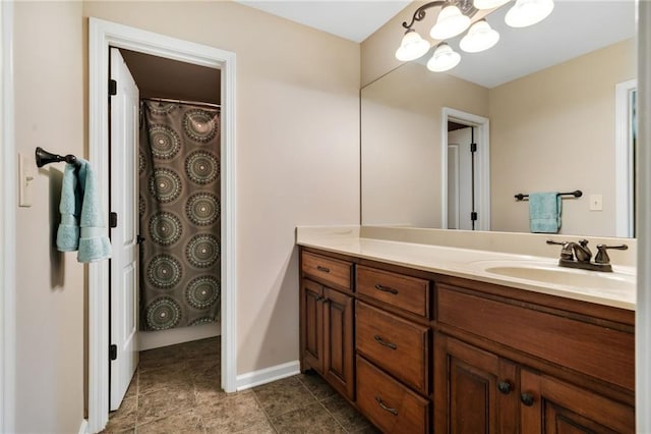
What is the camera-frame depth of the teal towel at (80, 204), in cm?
111.1
